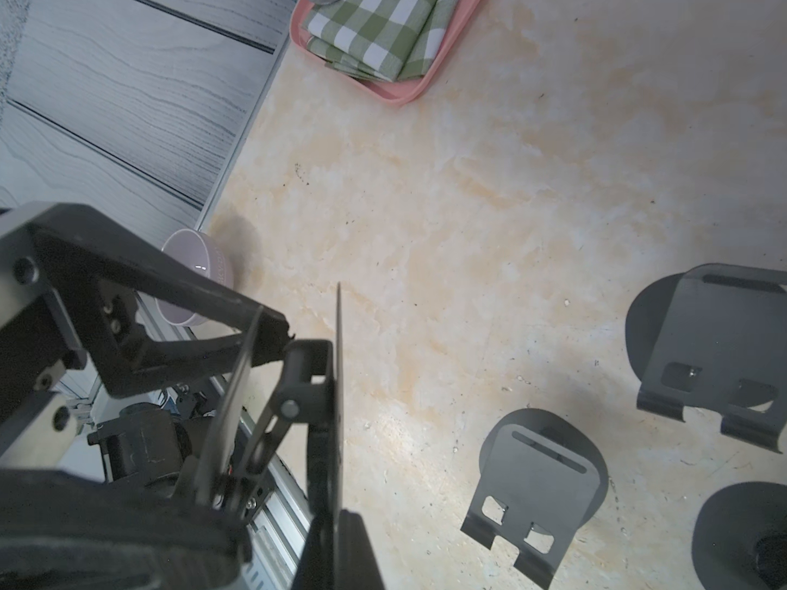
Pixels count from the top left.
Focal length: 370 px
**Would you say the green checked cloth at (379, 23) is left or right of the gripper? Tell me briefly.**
Hmm, right.

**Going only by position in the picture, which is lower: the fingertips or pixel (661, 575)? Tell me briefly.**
Pixel (661, 575) is lower in the picture.

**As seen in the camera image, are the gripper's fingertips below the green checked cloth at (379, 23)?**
Yes.

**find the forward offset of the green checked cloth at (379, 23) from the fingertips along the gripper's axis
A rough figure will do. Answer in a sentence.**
It's 387 millimeters.

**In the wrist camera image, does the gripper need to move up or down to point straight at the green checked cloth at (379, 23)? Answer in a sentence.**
Go up.

